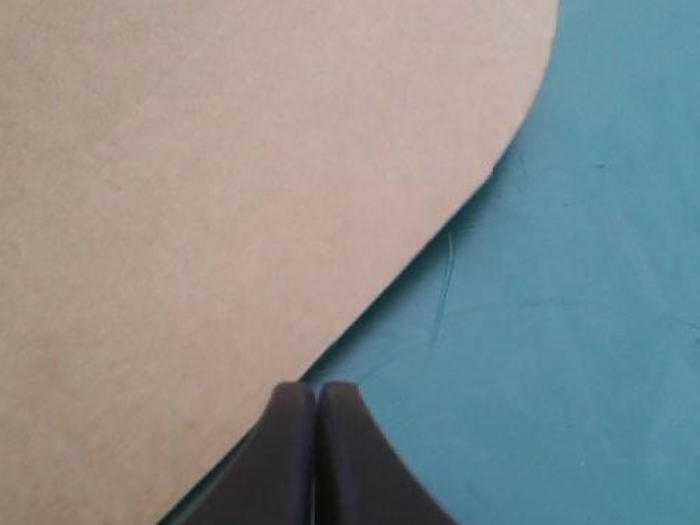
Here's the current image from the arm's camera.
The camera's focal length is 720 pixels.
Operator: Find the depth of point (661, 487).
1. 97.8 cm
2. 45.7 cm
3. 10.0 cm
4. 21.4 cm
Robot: 4.
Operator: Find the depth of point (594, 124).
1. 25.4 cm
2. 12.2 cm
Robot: 1.
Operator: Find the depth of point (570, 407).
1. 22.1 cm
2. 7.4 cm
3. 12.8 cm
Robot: 1.
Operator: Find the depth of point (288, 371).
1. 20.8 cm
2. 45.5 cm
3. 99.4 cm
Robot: 1.
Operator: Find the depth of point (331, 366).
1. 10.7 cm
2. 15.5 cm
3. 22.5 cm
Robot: 3.
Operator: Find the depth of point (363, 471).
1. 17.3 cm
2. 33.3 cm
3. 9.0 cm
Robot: 3.
